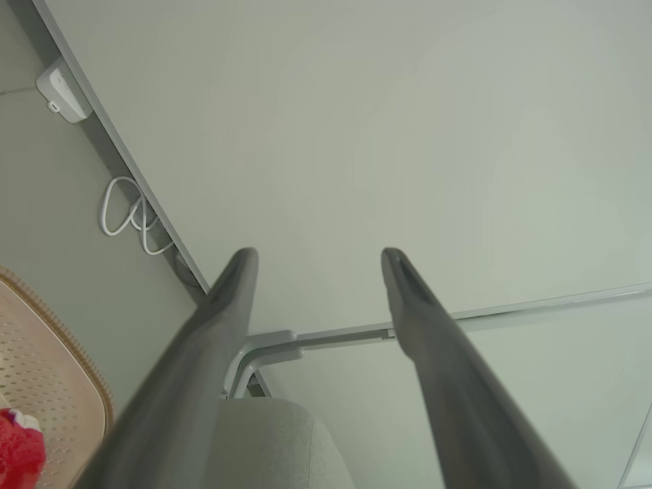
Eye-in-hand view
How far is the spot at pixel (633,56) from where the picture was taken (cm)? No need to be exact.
Looks like 51 centimetres.
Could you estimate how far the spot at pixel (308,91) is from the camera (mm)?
I'd estimate 573 millimetres.
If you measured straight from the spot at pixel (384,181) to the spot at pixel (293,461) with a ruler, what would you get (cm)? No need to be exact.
Just about 54 centimetres.
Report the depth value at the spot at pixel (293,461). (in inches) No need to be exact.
The depth is 23 inches.
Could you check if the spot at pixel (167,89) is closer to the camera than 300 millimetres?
nope
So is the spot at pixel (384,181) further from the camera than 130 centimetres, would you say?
nope
